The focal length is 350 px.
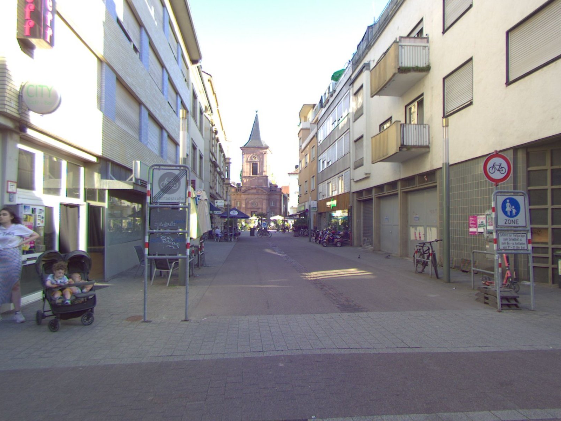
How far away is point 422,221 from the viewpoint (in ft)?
50.2

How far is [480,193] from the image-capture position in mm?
10871

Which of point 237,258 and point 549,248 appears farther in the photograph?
point 237,258

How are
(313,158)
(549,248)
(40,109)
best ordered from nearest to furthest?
(40,109), (549,248), (313,158)

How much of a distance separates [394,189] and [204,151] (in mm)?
19935

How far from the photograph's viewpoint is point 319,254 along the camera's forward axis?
17379 mm

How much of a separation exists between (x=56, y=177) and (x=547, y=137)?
12696 mm

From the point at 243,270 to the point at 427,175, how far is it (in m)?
8.91

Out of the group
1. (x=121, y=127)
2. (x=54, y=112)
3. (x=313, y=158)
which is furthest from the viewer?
(x=313, y=158)

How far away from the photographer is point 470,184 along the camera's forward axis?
11363 mm

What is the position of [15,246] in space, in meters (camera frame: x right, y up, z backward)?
(-4.34, -0.56, -5.68)

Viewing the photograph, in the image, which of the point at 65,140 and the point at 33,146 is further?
the point at 65,140

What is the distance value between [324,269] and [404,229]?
7080mm

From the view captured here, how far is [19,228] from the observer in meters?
5.60

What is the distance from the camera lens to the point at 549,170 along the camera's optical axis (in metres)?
9.24

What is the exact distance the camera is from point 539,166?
934cm

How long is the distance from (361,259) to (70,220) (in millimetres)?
11014

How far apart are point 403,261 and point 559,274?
571 centimetres

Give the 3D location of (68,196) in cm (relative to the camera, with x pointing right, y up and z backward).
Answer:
(-519, 31, -847)

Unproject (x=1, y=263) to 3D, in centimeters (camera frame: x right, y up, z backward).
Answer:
(-437, -80, -542)

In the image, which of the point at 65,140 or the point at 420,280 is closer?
the point at 65,140

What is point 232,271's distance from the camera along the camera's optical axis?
11.1 metres

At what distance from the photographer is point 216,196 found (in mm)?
44219
